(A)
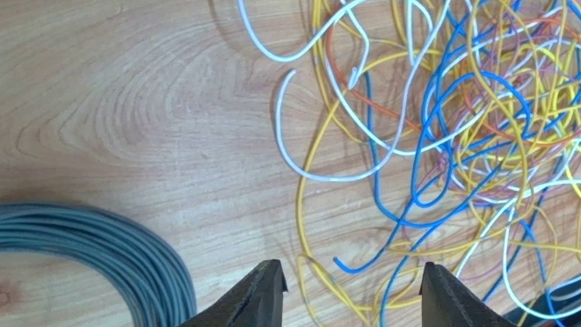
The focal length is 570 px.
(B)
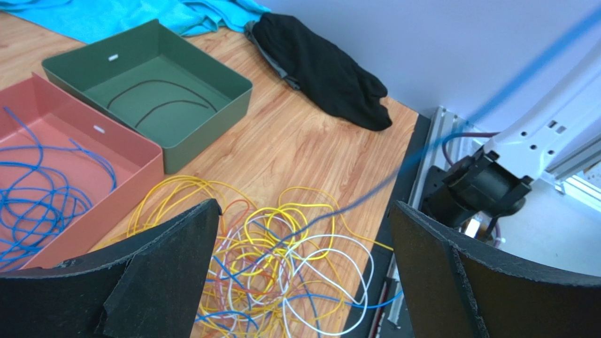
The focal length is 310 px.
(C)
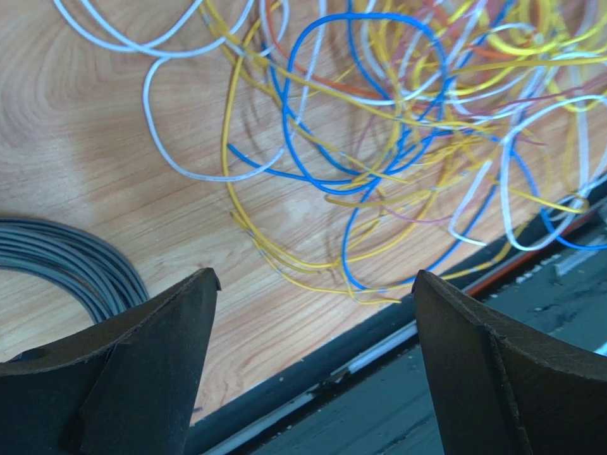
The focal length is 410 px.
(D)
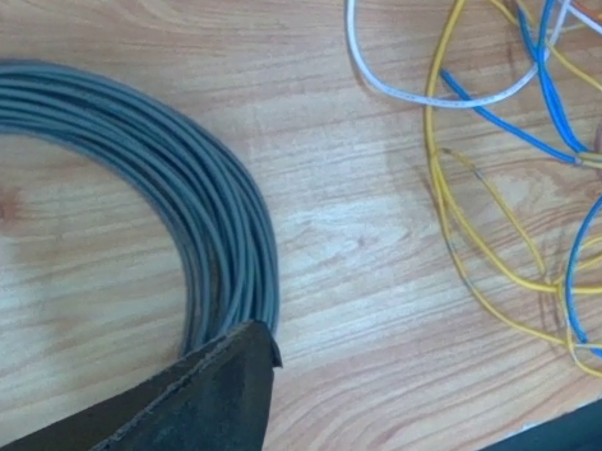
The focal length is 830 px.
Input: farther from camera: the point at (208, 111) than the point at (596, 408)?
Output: no
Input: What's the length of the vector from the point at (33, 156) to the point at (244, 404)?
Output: 0.12 m
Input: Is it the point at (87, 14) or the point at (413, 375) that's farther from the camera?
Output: the point at (413, 375)
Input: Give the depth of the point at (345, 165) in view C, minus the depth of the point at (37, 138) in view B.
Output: -0.17 m
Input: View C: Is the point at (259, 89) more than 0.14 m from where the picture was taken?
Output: yes
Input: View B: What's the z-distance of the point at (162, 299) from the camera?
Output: 0.09 m
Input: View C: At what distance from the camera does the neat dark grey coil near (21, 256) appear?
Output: 0.16 m
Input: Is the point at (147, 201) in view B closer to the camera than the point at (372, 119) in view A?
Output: no
